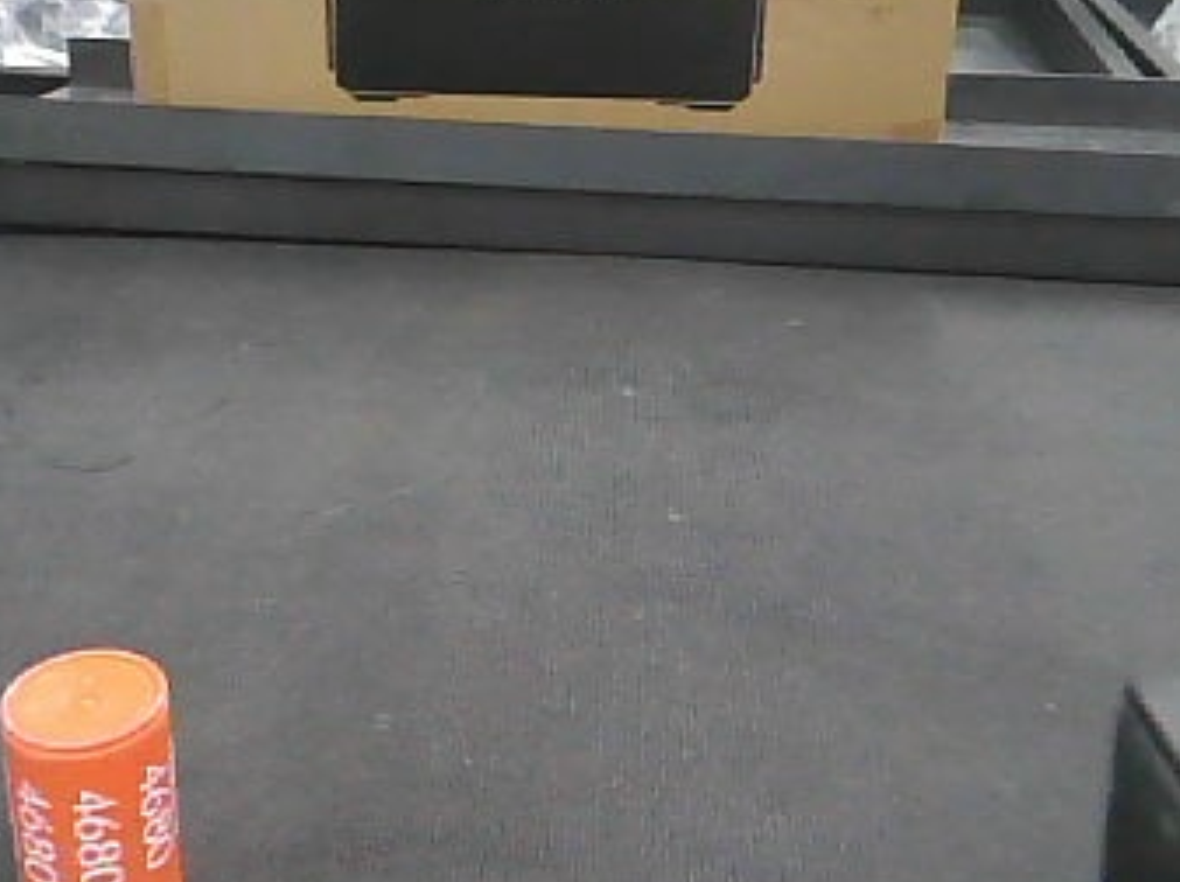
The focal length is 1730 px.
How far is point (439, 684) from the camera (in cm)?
62.5
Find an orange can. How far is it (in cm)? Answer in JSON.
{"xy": [82, 715], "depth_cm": 47.7}
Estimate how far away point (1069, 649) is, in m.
0.656
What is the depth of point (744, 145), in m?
0.958
